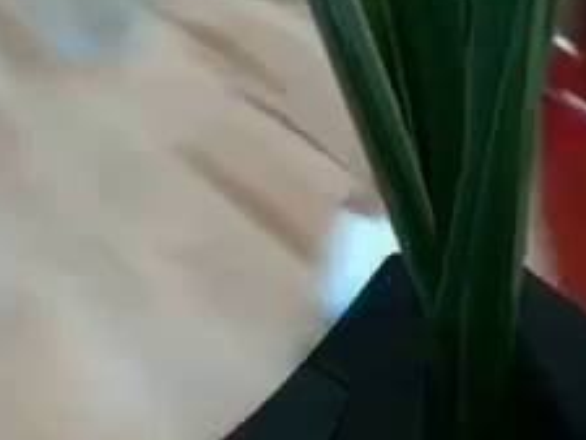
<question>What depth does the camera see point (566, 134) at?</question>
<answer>8.5 inches</answer>
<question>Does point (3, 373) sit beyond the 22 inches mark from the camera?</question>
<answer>No</answer>
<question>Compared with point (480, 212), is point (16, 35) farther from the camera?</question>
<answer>Yes</answer>
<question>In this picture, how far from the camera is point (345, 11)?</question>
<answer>3.5 inches</answer>
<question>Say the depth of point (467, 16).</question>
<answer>3.3 inches</answer>
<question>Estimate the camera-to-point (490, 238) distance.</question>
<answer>3.4 inches</answer>
